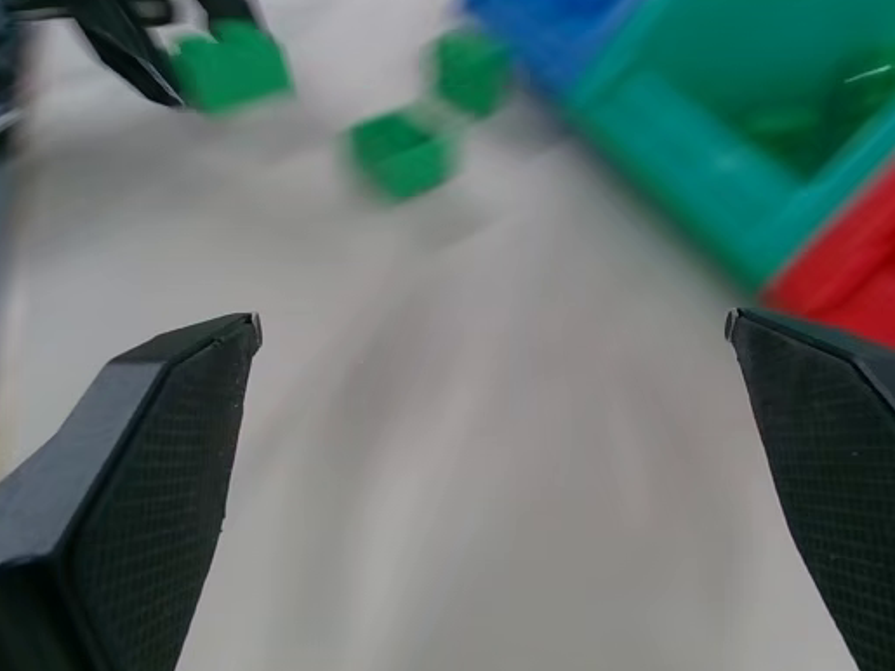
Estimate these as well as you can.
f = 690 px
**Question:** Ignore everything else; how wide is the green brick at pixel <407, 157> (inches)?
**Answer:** around 1.4 inches

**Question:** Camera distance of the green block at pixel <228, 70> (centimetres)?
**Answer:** around 24.2 centimetres

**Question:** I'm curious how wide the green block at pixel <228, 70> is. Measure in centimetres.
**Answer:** around 3.8 centimetres

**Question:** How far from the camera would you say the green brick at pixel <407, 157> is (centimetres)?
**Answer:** around 25.5 centimetres

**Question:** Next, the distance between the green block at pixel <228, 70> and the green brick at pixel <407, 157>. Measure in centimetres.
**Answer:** around 7.0 centimetres

